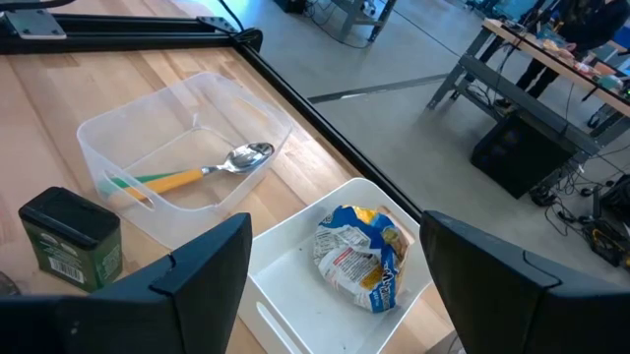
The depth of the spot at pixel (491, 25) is 90.3 inches.
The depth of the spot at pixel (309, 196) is 17.6 inches.
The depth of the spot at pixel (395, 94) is 114.5 inches.
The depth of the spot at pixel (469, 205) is 84.9 inches.
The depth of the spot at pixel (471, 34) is 191.9 inches.
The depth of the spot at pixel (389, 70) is 127.6 inches.
